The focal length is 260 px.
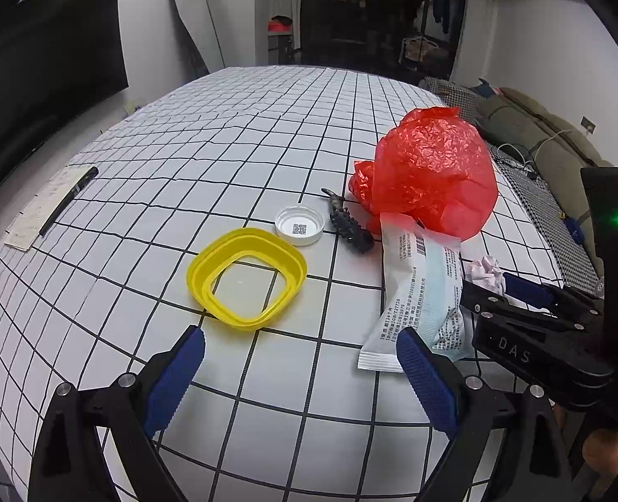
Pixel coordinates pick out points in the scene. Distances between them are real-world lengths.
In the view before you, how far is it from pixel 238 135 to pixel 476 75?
3.828 metres

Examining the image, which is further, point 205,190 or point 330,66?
point 330,66

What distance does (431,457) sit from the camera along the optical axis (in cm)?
10.0

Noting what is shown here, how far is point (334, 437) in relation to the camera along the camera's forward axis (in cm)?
11.2

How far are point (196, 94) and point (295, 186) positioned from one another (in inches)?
20.67

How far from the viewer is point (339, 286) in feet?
0.585

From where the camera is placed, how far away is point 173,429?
0.104m

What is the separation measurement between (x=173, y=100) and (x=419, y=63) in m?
3.492

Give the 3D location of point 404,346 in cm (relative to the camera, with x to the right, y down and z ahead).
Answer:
(4.4, 4.4, 10.6)

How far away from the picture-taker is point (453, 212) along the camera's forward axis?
0.162 meters

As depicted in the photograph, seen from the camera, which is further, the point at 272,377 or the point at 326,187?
the point at 326,187

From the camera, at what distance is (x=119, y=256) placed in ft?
0.596

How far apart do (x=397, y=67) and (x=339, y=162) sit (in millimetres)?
3633

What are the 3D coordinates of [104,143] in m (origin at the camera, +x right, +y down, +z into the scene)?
(-0.411, -0.223, 0.356)

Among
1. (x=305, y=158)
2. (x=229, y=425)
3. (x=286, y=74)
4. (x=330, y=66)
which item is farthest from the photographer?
(x=330, y=66)

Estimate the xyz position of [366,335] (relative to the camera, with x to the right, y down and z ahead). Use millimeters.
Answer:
(37, 54, 154)

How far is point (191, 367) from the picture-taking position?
9.2 centimetres

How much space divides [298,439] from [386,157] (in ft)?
0.581

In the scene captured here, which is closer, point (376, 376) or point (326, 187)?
point (376, 376)

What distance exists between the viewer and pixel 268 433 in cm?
11.2

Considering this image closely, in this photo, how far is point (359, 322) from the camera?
16.0 cm

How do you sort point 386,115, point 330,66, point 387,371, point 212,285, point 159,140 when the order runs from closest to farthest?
point 387,371
point 212,285
point 159,140
point 386,115
point 330,66

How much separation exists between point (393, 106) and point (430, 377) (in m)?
0.584
